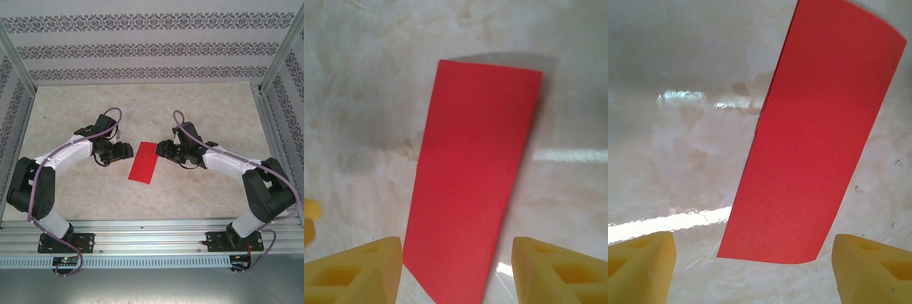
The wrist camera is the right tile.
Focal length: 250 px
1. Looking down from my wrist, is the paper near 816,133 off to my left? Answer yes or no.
No.
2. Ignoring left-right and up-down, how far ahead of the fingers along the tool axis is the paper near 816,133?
105 mm.
